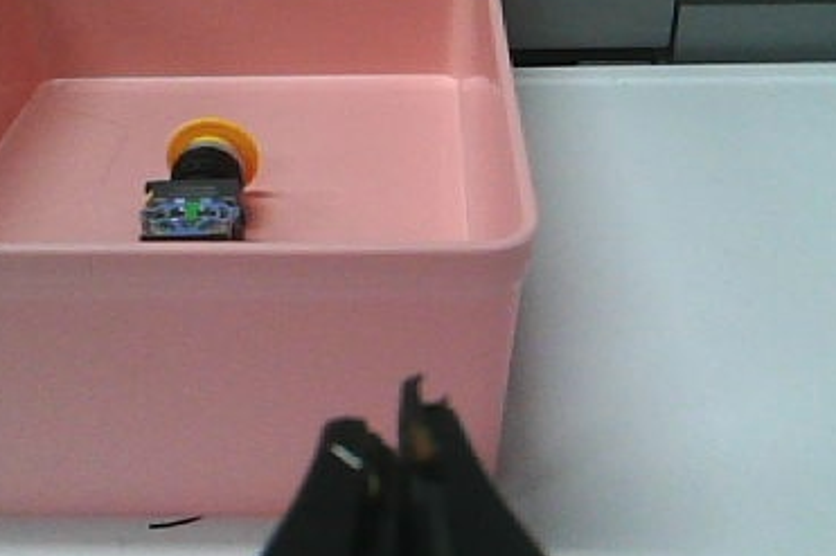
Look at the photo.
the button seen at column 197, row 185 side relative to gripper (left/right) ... left
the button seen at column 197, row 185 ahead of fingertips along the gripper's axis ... 30 centimeters
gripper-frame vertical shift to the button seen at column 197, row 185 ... 8 centimeters down
